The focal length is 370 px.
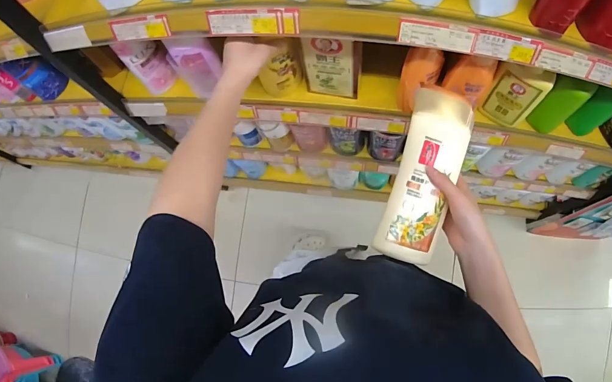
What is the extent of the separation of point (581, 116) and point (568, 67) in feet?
0.831

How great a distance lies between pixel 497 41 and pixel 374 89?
0.301 metres

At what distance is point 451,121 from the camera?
0.419 meters

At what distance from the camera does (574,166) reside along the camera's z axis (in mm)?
687

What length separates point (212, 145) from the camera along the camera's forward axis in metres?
0.382

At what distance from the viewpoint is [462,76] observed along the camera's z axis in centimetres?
47.8

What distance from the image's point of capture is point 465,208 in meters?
0.399

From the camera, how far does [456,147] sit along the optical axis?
420mm

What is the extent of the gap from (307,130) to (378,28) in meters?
0.440

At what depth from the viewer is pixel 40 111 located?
76.0cm

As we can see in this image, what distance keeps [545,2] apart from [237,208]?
49.88 inches

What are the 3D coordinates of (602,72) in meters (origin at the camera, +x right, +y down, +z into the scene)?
(0.366, -0.151, 0.335)

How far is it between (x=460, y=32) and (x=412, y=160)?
0.164 m

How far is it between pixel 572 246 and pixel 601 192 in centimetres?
61.1

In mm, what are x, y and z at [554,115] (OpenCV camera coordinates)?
(436, -136, 538)

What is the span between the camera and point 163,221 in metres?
0.300

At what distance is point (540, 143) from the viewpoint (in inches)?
23.21

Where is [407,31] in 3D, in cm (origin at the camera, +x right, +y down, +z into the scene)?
(11.1, -17.9, 37.7)
